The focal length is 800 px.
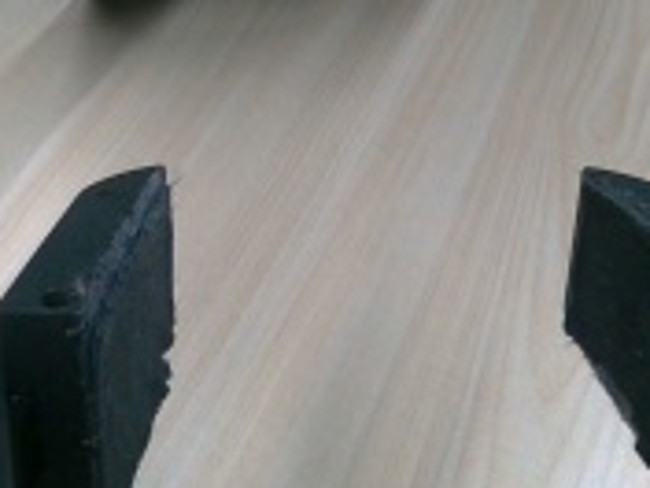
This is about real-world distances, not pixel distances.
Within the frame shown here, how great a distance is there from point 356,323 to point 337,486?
4.3 centimetres

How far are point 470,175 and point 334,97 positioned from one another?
53 mm

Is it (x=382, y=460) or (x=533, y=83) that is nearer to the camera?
(x=382, y=460)

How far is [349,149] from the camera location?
25.2 cm

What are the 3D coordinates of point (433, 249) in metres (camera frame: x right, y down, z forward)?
(0.031, 0.001, 0.232)

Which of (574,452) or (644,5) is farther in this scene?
(644,5)

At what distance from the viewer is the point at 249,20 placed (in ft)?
0.94

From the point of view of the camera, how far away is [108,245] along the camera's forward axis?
8.2 centimetres

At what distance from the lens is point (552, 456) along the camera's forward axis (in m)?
0.20

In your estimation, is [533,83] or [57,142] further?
[533,83]

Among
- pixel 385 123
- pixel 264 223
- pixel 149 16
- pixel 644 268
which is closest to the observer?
pixel 644 268

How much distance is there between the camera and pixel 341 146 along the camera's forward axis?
9.95 inches

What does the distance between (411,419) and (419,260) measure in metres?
0.05

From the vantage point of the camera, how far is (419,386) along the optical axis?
208 mm

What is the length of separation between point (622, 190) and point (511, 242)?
14.7 cm

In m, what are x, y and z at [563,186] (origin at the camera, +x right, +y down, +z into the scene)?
(0.073, -0.018, 0.248)

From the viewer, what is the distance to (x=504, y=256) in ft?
0.76

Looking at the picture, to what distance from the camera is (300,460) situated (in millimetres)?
195

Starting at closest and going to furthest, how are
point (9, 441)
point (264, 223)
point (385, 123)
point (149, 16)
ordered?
point (9, 441) → point (264, 223) → point (385, 123) → point (149, 16)

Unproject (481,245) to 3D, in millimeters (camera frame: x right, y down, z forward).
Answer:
(45, 0, 234)

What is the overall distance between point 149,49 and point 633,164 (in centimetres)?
16.5

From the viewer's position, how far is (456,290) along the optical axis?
0.738ft

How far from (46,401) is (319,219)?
0.17 metres
